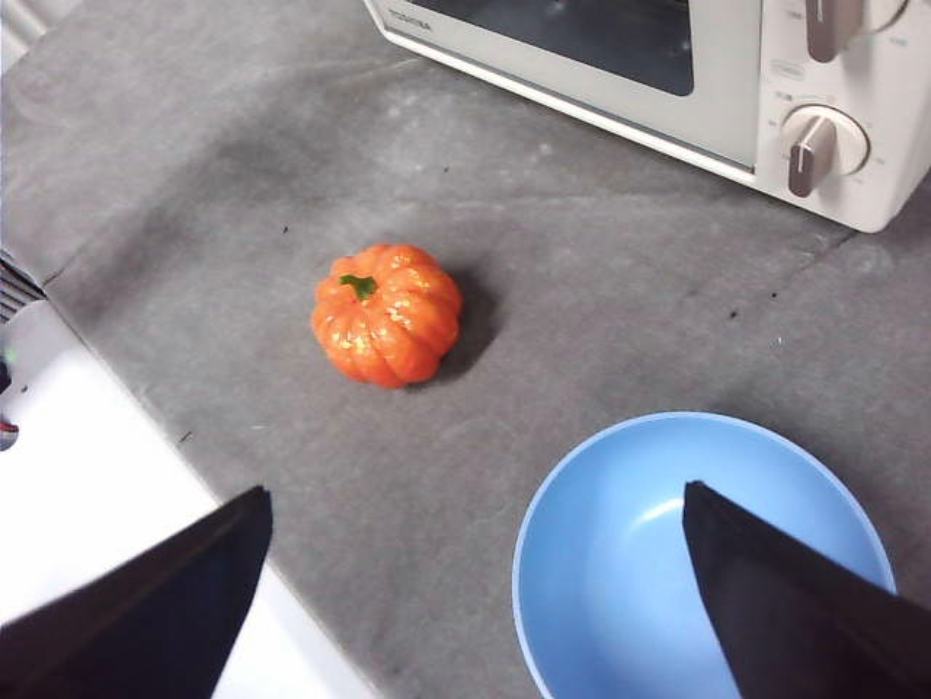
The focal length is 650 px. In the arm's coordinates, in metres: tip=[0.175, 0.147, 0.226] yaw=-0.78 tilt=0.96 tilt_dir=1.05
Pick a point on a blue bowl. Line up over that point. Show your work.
Blue bowl: pixel (613, 622)
Where the gripper would land: (631, 639)
Error right in the image ≈ -0.008 m
Error up in the image ≈ 0.006 m
Image right, in the arm's axes = (cos(yaw), sin(yaw)) = (cos(-0.78), sin(-0.78)) = (0.711, -0.703)
Image up, in the arm's axes = (-sin(yaw), cos(yaw)) = (0.703, 0.711)
Move = error right × image right + error up × image up = -0.008 × (0.711, -0.703) + 0.006 × (0.703, 0.711) = (-0.001, 0.010) m
Target = tip + move = (0.175, 0.147) + (-0.001, 0.010) = (0.174, 0.157) m
Length of the move = √((-0.001)² + 0.010²) = 0.010 m
Lined up to begin with (within 0.02 m)? 0.010 < 0.02, so yes
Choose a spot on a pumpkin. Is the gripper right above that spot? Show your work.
Pumpkin: pixel (386, 312)
Where the gripper would land: (631, 639)
Error right in the image ≈ -0.102 m
Error up in the image ≈ 0.155 m
Image right, in the arm's axes = (cos(yaw), sin(yaw)) = (cos(-0.78), sin(-0.78)) = (0.711, -0.703)
Image up, in the arm's axes = (-sin(yaw), cos(yaw)) = (0.703, 0.711)
Move = error right × image right + error up × image up = -0.102 × (0.711, -0.703) + 0.155 × (0.703, 0.711) = (0.036, 0.182) m
Target = tip + move = (0.175, 0.147) + (0.036, 0.182) = (0.211, 0.329) m
Length of the move = √(0.036² + 0.182²) = 0.186 m
Lined up (within 0.02 m)? 0.186 ≥ 0.02, so no
